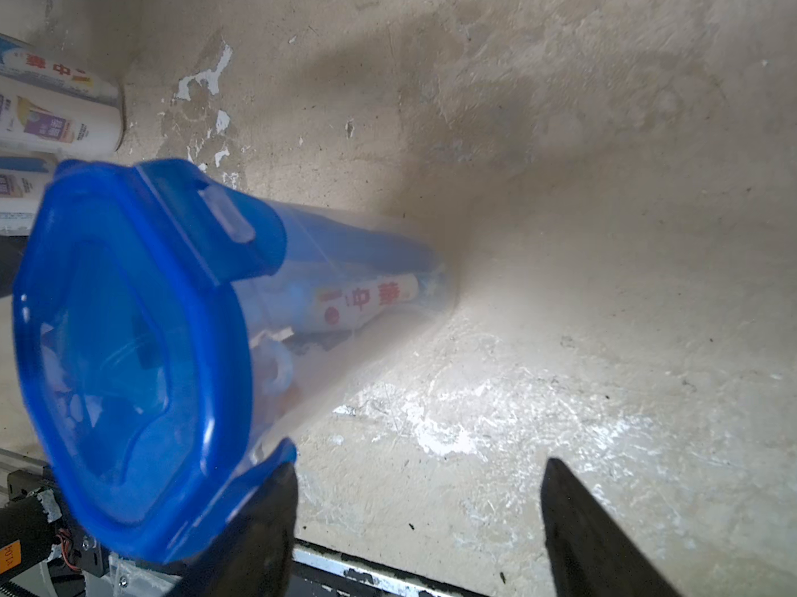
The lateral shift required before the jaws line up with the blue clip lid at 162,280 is 5.0 centimetres to the left.
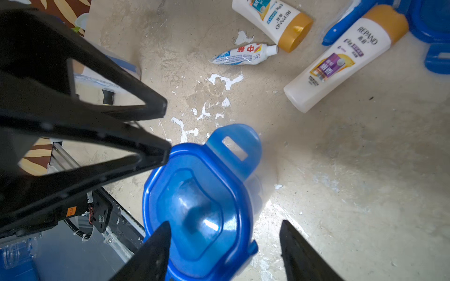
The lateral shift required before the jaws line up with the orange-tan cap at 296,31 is 8.7 centimetres to the right.
